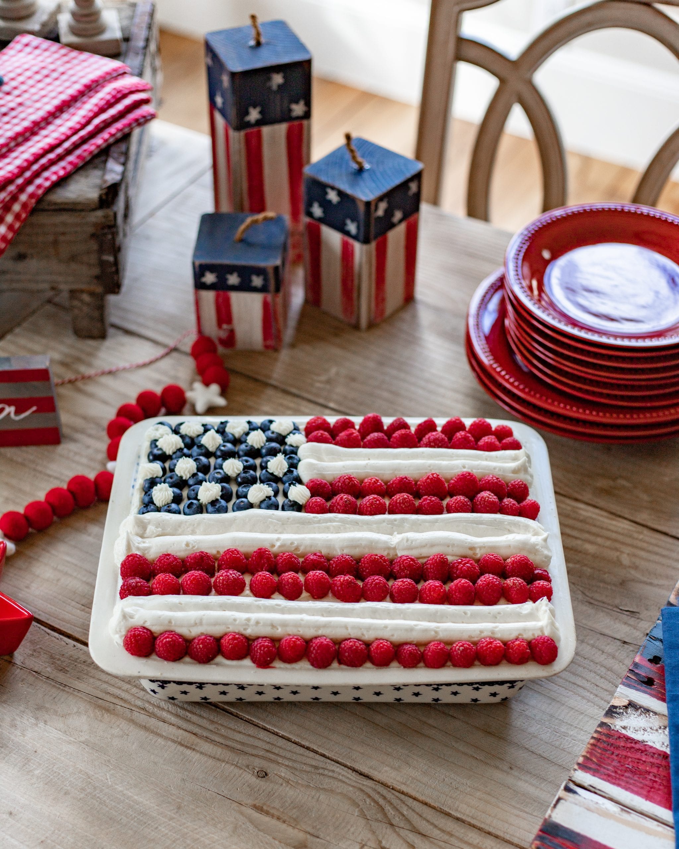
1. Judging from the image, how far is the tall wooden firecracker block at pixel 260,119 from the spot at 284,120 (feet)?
0.1
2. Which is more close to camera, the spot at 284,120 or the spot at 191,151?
spot at 284,120
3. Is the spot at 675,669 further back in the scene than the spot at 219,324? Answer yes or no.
no
